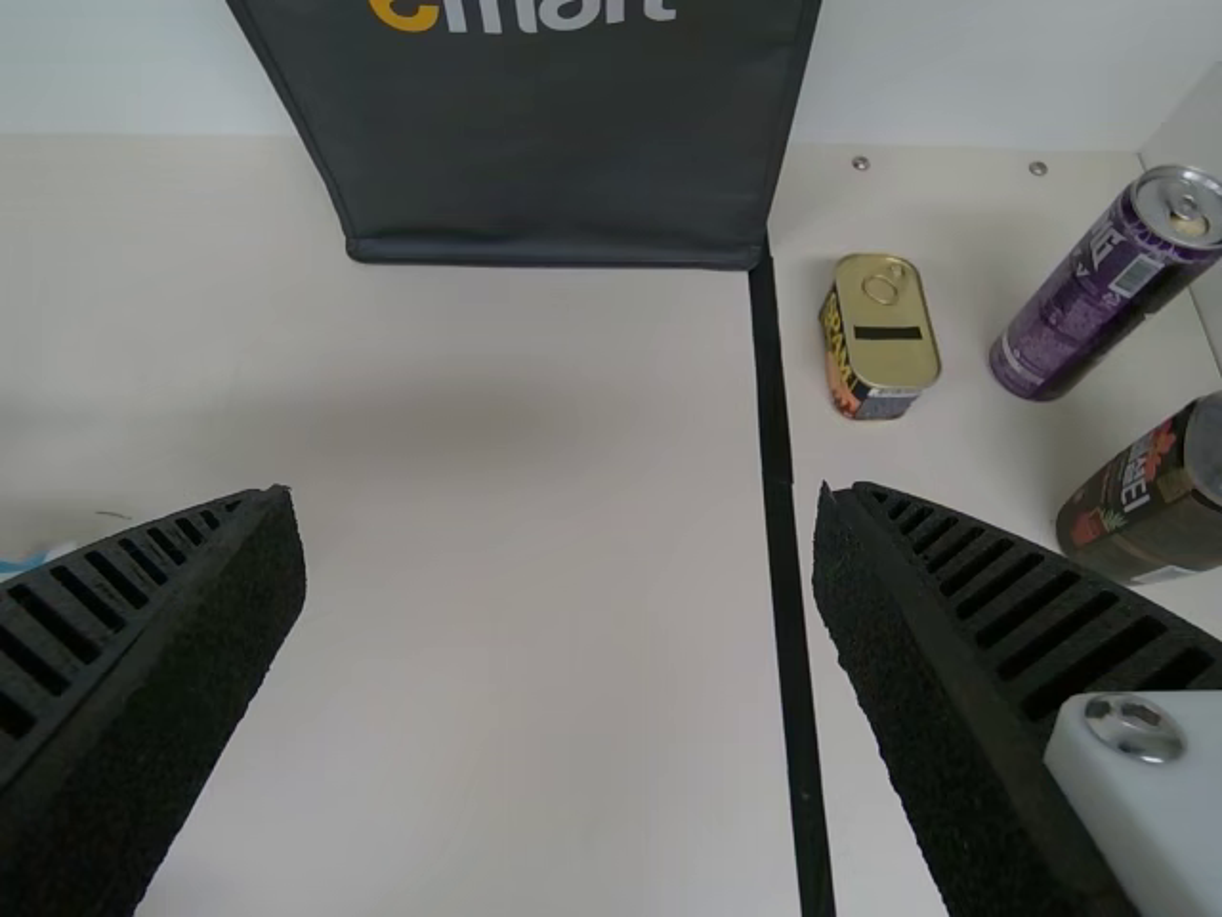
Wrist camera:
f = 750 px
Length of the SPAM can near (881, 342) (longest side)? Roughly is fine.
4 in.
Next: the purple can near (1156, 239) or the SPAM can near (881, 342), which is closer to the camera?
The purple can.
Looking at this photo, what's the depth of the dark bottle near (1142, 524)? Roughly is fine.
15 in.
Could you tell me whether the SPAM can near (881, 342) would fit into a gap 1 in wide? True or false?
False.
